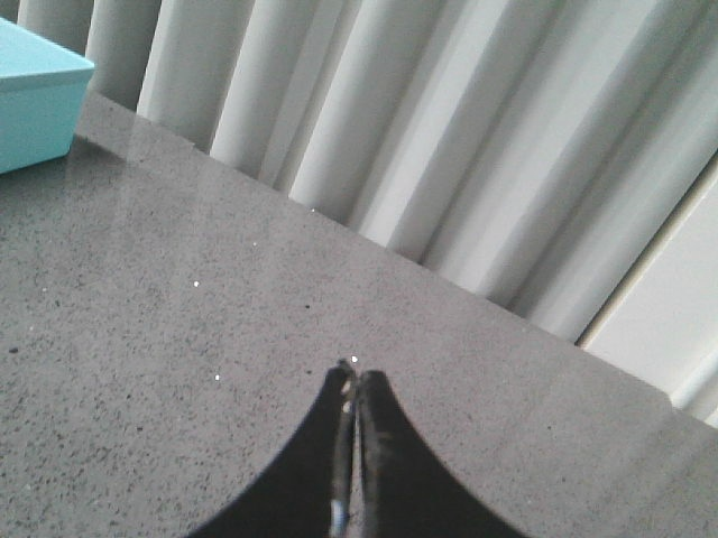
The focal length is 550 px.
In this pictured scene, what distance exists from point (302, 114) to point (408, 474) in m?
0.690

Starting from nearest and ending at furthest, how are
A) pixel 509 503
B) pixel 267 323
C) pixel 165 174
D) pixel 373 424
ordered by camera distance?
pixel 373 424 → pixel 509 503 → pixel 267 323 → pixel 165 174

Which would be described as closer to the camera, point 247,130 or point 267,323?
point 267,323

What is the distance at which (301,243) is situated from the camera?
62.7 cm

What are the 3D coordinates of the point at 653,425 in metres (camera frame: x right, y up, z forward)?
(0.308, -0.179, 0.589)

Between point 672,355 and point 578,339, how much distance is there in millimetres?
104

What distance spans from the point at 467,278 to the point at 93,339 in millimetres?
461

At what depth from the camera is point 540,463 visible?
0.464 m

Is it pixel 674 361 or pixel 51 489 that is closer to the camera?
pixel 51 489

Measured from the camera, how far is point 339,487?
7.2 cm

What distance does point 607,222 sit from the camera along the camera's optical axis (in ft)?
2.102

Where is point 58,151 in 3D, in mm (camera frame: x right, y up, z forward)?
(-311, 108, 566)

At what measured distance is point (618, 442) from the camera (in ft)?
1.764

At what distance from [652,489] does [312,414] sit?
20.24 inches

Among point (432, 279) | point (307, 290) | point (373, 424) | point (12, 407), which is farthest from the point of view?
point (432, 279)

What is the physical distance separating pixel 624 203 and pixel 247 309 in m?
0.435

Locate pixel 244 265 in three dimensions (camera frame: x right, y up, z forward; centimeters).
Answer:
(-11.8, -0.8, 54.2)

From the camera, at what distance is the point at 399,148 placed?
68.3cm

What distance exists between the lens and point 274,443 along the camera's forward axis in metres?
0.370

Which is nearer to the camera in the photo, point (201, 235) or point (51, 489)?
point (51, 489)

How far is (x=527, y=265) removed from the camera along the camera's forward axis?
697mm

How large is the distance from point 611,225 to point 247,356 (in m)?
0.444

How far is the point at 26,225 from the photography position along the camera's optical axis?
462 millimetres
